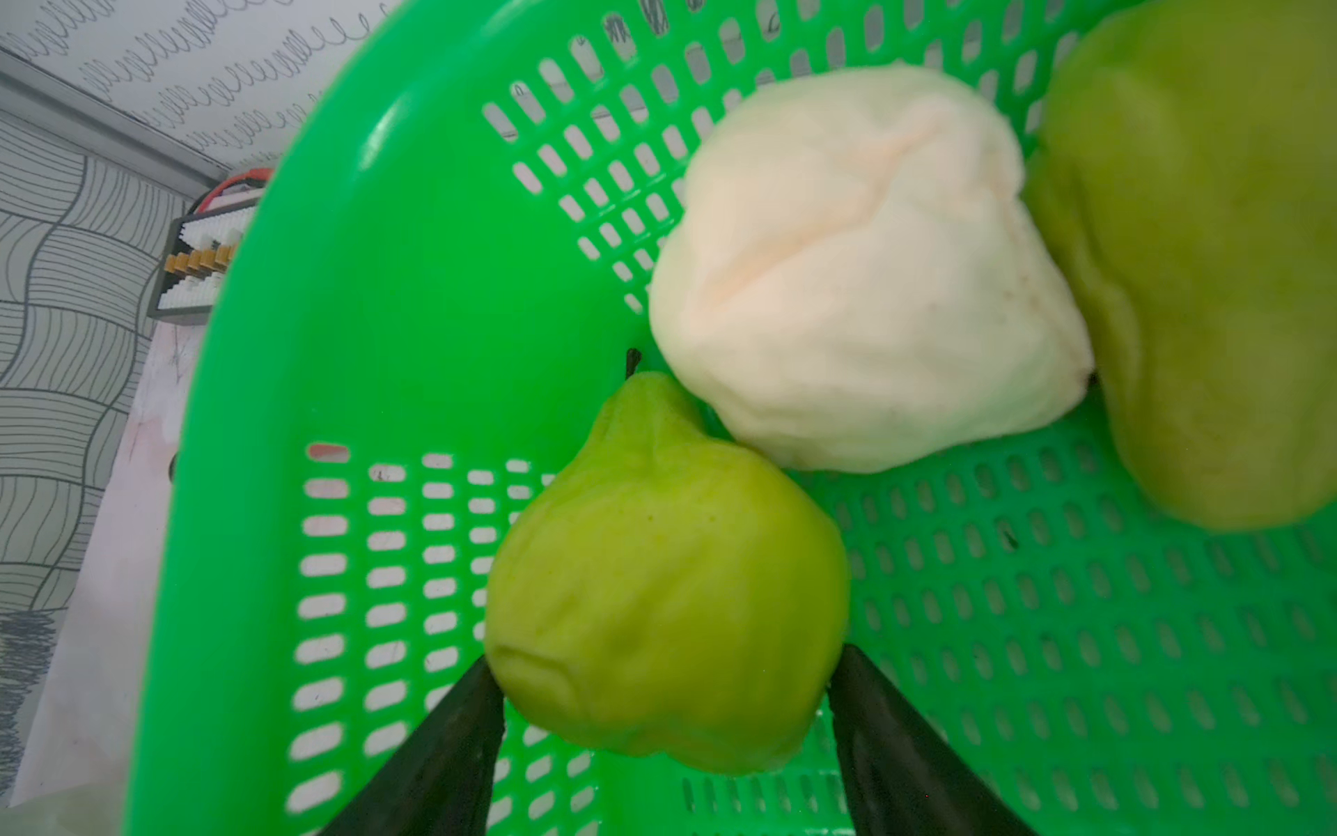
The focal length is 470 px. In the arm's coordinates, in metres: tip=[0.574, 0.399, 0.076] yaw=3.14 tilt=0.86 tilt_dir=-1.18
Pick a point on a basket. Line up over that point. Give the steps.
Basket: pixel (362, 362)
Going straight down, the gripper lands at: (665, 675)
Error right in the image ≈ -0.059 m
Error up in the image ≈ 0.060 m
Image right, in the arm's axes = (cos(yaw), sin(yaw)) = (cos(3.14), sin(3.14)) = (-1.000, 0.002)
Image up, in the arm's axes = (-sin(yaw), cos(yaw)) = (-0.002, -1.000)
Move = error right × image right + error up × image up = -0.059 × (-1.000, 0.002) + 0.060 × (-0.002, -1.000) = (0.059, -0.060) m
New position = tip + move = (0.574, 0.399) + (0.059, -0.060) = (0.633, 0.339) m
Distance to move = √(0.059² + (-0.060)²) = 0.084 m
Lined up already (within 0.02 m)? 0.084 ≥ 0.02, so no
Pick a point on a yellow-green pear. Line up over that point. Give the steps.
Yellow-green pear: pixel (666, 600)
Going straight down, the gripper lands at: (665, 675)
Error right in the image ≈ 0.011 m
Error up in the image ≈ 0.015 m
Image right, in the arm's axes = (cos(yaw), sin(yaw)) = (cos(3.14), sin(3.14)) = (-1.000, 0.002)
Image up, in the arm's axes = (-sin(yaw), cos(yaw)) = (-0.002, -1.000)
Move = error right × image right + error up × image up = 0.011 × (-1.000, 0.002) + 0.015 × (-0.002, -1.000) = (-0.011, -0.015) m
New position = tip + move = (0.574, 0.399) + (-0.011, -0.015) = (0.563, 0.384) m
Distance to move = √((-0.011)² + (-0.015)²) = 0.019 m
Lined up already (within 0.02 m)? 0.019 < 0.02, so yes
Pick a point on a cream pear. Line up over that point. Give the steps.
Cream pear: pixel (861, 275)
Going straight down, the gripper lands at: (665, 675)
Error right in the image ≈ 0.045 m
Error up in the image ≈ 0.059 m
Image right, in the arm's axes = (cos(yaw), sin(yaw)) = (cos(3.14), sin(3.14)) = (-1.000, 0.002)
Image up, in the arm's axes = (-sin(yaw), cos(yaw)) = (-0.002, -1.000)
Move = error right × image right + error up × image up = 0.045 × (-1.000, 0.002) + 0.059 × (-0.002, -1.000) = (-0.045, -0.059) m
New position = tip + move = (0.574, 0.399) + (-0.045, -0.059) = (0.529, 0.340) m
Distance to move = √((-0.045)² + (-0.059)²) = 0.074 m
Lined up already (within 0.02 m)? 0.074 ≥ 0.02, so no
